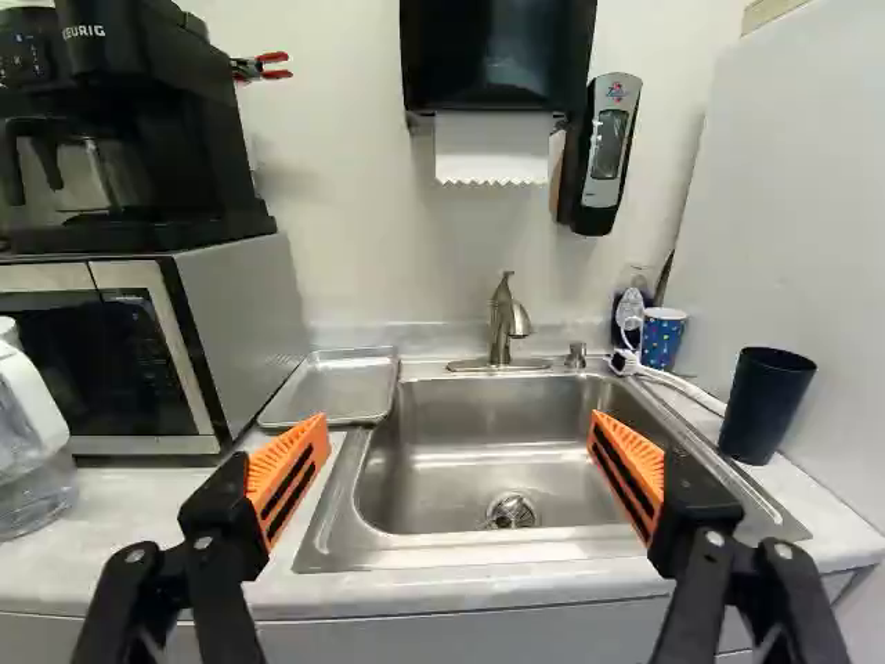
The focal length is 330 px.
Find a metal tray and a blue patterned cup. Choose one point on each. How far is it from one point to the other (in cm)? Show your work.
Metal tray: at (335, 388), depth ≈ 71.8 cm
Blue patterned cup: at (665, 338), depth ≈ 73.9 cm
Offset across the image ≈ 74.4 cm
Depth offset = 73.9 − 71.8 = 2.1 cm
Distance = √(offset across the image² + depth offset²) = √(74.4² + 2.1²) = 74.4 cm
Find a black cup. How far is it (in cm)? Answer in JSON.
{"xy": [765, 406], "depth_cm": 46.8}
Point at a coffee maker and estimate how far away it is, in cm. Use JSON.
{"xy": [130, 125], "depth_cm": 45.8}
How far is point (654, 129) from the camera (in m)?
0.725
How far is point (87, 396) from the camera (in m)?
0.450
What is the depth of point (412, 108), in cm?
52.5
